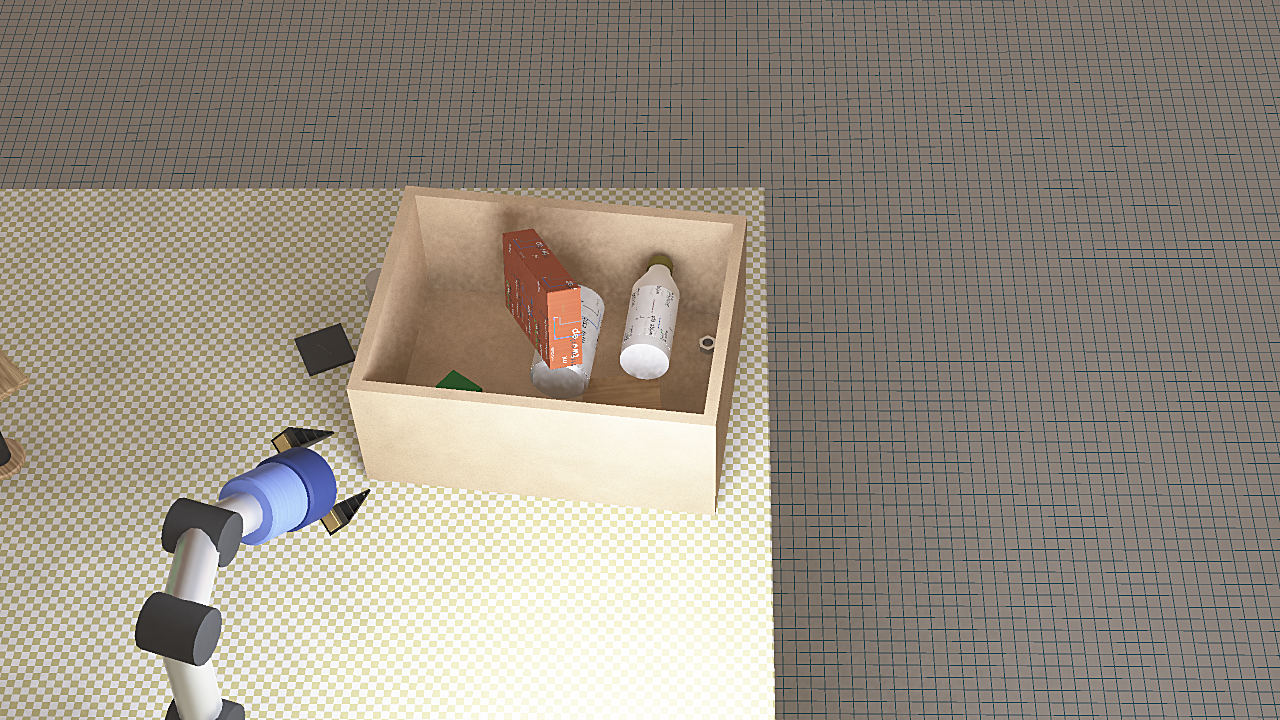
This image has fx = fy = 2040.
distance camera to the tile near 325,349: 2.45 m.
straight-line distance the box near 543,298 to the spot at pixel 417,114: 1.44 m.
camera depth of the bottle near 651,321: 2.28 m.
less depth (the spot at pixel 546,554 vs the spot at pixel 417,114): The spot at pixel 546,554.
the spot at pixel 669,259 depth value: 2.38 m.
